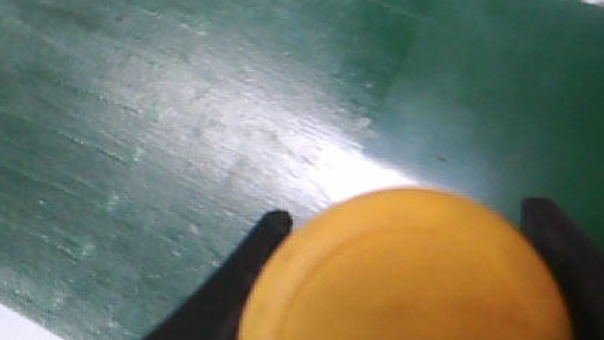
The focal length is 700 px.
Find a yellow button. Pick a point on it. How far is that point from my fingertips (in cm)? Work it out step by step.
Where the fingertips would meet: pixel (418, 262), depth ≈ 11.7 cm
Yellow button: pixel (407, 310), depth ≈ 7.6 cm
Forward = object depth − fingertip depth = 7.6 − 11.7 = -4.1 cm
Right of the fingertips ≈ -0.2 cm
Down from the fingertips ≈ -0.6 cm
Total distance = √(forward² + right² + down²) = √((-4.1)² + (-0.2)² + (-0.6)²) = 4.1 cm
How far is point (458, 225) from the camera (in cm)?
8.2
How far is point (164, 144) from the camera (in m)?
0.206
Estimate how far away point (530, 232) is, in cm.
10.1
